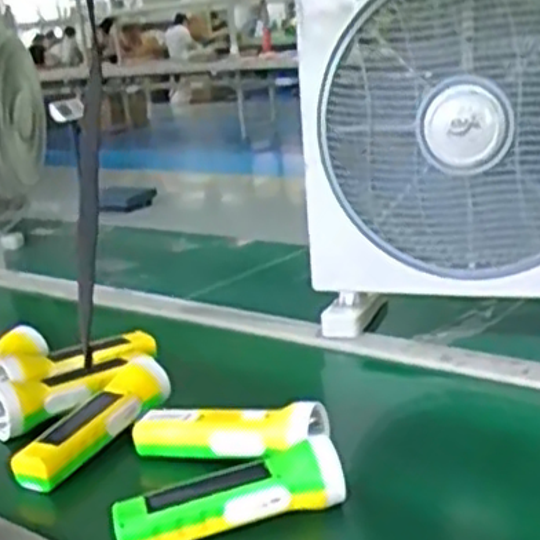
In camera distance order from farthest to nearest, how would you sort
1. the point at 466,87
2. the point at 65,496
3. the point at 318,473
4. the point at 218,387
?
the point at 218,387, the point at 466,87, the point at 65,496, the point at 318,473

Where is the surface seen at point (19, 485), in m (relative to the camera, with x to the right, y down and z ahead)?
(-0.214, 0.185, 0.746)

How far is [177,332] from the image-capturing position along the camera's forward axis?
3.676 feet

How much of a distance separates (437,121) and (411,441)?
1.222 feet

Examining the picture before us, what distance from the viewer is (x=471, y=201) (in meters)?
0.93

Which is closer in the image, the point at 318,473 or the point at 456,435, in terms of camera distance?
the point at 318,473

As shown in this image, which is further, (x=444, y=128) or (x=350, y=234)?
(x=350, y=234)

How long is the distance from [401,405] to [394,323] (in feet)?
0.46

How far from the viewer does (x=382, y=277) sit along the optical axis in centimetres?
107.0

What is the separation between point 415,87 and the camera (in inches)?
36.45

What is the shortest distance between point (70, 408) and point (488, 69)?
1.777 feet

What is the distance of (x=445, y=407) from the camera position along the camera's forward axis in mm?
959

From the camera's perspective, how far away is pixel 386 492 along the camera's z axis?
1.04 meters

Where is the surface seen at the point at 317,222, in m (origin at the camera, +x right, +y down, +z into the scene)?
(0.057, -0.056, 1.027)

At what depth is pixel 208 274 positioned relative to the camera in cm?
148.8

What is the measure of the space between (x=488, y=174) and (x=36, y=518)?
21.89 inches

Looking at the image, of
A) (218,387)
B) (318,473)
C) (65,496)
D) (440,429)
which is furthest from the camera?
(218,387)

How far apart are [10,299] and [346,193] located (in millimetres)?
639

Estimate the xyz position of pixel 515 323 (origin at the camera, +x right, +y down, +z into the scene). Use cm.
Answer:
(28.6, 6.2, 99.7)

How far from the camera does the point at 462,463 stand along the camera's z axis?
3.191 feet

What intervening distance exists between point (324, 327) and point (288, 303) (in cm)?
24.1

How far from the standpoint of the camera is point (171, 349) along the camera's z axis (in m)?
1.13

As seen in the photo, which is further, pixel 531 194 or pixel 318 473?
pixel 531 194
